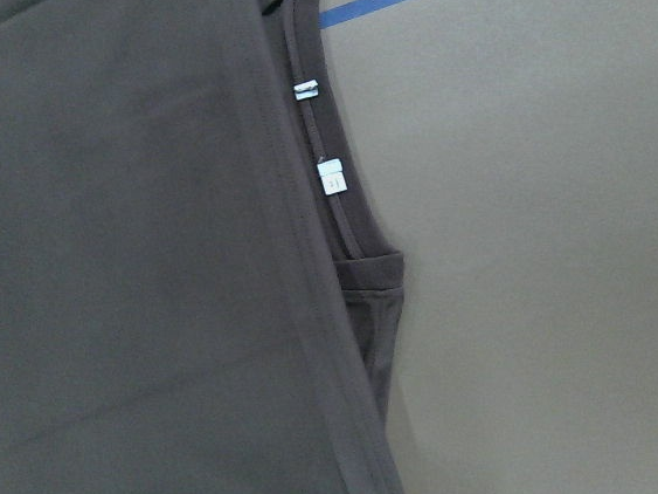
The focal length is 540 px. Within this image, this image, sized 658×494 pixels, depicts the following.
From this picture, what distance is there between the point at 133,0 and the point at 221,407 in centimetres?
26.1

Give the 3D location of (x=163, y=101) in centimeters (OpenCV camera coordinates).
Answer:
(-10.3, -9.1, 33.9)

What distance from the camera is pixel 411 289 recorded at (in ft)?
0.966

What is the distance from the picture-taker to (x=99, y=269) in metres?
0.343

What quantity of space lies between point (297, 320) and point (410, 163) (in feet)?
0.357

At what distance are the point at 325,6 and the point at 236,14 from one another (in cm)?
5.5

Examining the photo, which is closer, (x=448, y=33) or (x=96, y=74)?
(x=448, y=33)

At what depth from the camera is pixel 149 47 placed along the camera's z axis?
0.344 metres

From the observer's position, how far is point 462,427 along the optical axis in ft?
0.930

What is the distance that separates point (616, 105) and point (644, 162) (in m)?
0.032

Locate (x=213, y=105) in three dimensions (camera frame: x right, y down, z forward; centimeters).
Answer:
(-7.0, -8.6, 32.9)

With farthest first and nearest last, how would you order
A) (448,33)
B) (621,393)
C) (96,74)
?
(96,74), (448,33), (621,393)

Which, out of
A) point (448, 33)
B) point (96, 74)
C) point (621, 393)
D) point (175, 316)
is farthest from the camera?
point (96, 74)

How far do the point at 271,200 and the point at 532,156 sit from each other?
146 millimetres

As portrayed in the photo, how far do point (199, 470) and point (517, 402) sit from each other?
0.183 m

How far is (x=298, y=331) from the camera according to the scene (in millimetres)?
307

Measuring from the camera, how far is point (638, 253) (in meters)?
0.266

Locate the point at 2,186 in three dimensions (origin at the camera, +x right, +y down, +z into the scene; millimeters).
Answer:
(-217, -40, 367)

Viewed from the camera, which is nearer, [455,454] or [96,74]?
[455,454]

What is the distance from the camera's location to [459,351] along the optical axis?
0.286 m

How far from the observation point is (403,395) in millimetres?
292

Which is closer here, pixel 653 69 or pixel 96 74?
pixel 653 69

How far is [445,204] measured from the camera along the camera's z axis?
0.292 meters
